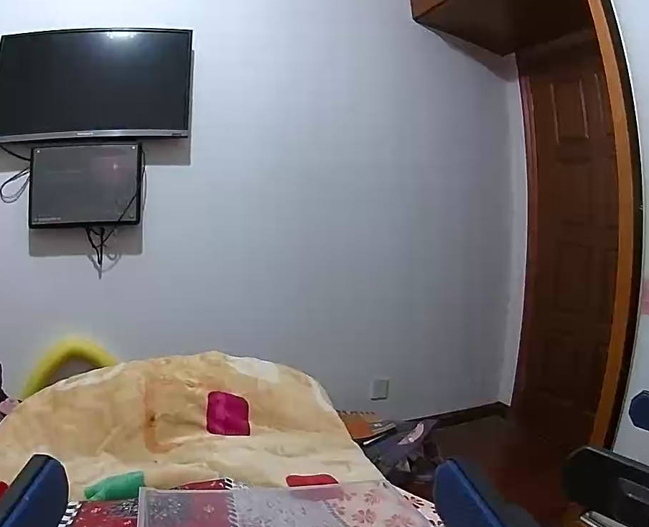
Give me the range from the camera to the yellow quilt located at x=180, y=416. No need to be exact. 73 cm
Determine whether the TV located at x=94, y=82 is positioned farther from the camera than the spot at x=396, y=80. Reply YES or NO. NO
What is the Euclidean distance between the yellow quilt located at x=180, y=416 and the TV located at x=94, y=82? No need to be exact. 121 cm
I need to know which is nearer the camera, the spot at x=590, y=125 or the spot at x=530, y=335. the spot at x=590, y=125
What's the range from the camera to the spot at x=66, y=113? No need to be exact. 127 cm
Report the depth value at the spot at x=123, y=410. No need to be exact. 70 cm
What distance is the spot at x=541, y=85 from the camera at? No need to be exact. 209 cm
